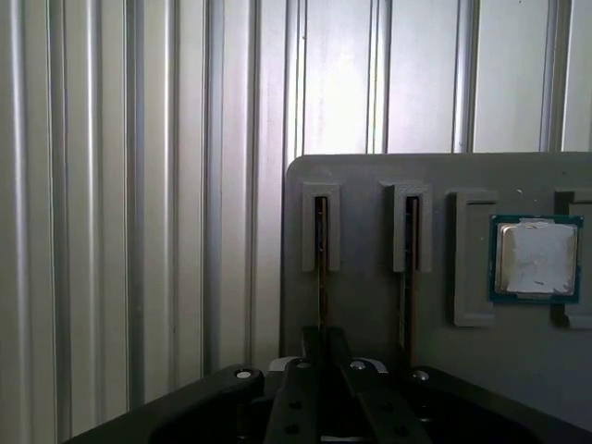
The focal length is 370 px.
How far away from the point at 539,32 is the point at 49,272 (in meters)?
0.262

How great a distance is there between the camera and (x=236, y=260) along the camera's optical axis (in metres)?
0.179

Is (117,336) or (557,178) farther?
(117,336)

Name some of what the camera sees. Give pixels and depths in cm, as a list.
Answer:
- square silver processor (539,258): 14.9 cm
- ram (321,251): 15.6 cm
- grey holder block (400,222): 14.6 cm

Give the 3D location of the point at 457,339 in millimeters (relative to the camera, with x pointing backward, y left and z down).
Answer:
(-166, -73, 52)

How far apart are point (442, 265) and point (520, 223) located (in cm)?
3.5

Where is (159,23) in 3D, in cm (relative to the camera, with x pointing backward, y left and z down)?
(-17.5, 6.6, -9.8)

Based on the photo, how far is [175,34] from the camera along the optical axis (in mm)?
175

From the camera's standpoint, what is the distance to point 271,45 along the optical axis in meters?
0.171

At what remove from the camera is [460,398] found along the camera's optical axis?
9.4 centimetres

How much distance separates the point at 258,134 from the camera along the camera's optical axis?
174mm

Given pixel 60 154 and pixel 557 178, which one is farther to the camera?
pixel 60 154

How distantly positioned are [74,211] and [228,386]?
135 mm

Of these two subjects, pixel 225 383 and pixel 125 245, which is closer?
pixel 225 383

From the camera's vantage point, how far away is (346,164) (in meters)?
0.165

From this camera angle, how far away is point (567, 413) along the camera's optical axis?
0.538ft

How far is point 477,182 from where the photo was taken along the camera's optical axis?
160mm
